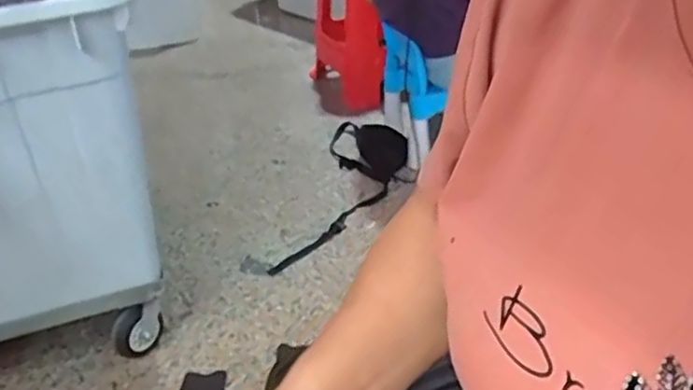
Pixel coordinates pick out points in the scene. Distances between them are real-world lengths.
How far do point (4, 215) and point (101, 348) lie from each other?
373 millimetres

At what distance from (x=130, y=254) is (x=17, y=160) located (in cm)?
44.4

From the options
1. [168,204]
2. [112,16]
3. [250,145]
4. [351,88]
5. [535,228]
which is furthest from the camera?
[351,88]

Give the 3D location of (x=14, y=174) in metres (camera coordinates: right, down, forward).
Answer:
(-0.557, -0.035, 1.143)

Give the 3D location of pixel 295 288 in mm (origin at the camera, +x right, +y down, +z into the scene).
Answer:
(-114, 211, 1529)

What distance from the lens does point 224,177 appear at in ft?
6.214

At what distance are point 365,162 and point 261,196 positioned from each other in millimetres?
319

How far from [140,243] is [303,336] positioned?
16.99 inches

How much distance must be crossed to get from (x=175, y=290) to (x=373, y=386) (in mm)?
1258

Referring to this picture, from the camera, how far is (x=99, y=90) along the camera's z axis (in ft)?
3.635

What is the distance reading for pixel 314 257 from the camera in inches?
64.10

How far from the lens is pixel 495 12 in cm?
28.8

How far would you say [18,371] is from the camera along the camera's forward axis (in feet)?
4.489

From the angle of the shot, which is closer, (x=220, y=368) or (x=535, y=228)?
(x=535, y=228)

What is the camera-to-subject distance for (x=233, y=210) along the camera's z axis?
180.5cm

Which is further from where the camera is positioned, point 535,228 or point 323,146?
point 323,146

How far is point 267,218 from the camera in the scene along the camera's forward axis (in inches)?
69.45

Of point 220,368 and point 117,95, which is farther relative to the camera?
point 220,368

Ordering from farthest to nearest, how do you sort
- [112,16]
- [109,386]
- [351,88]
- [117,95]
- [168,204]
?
1. [351,88]
2. [168,204]
3. [109,386]
4. [117,95]
5. [112,16]

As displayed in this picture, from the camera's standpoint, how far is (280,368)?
1.353 metres

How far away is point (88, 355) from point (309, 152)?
0.893 m

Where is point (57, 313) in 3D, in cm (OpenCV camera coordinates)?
(-53.7, 21.9, 126.5)

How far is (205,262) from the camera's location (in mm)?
1662
